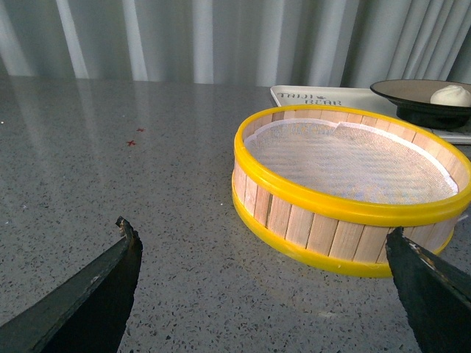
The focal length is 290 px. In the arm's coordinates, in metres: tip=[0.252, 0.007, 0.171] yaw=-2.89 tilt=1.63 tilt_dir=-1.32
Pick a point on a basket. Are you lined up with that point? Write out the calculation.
Basket: at (334, 233)
Going straight down, the gripper lands: below the picture
Gap right in the picture ≈ 0.066 m
Gap up in the picture ≈ 0.095 m
Picture right, in the arm's axes = (cos(yaw), sin(yaw)) = (cos(-2.89), sin(-2.89)) = (-0.969, -0.249)
Picture up, in the arm's axes = (-sin(yaw), cos(yaw)) = (0.249, -0.969)
Move = gap right × picture right + gap up × picture up = 0.066 × (-0.969, -0.249) + 0.095 × (0.249, -0.969) = (-0.040, -0.108) m
Target = tip + move = (0.252, 0.007) + (-0.040, -0.108) = (0.212, -0.101) m
Distance to move = √((-0.040)² + (-0.108)²) = 0.115 m
Lined up (within 0.02 m)? 0.115 ≥ 0.02, so no
